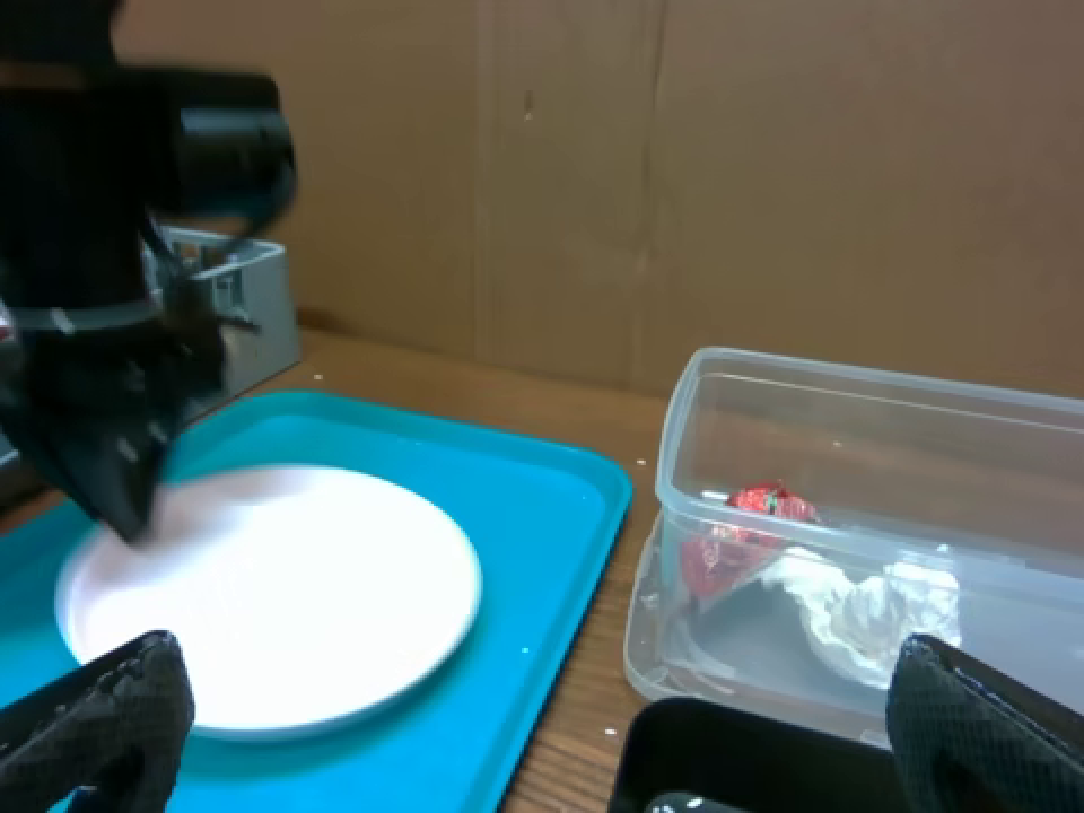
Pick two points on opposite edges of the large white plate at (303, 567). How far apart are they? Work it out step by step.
Actual size: about 19.2 cm
Edge pixels: (57, 602), (477, 602)
Size in pixels = 477 - 57 = 420 px
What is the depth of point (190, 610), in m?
0.353
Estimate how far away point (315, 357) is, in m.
0.679
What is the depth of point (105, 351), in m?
0.308
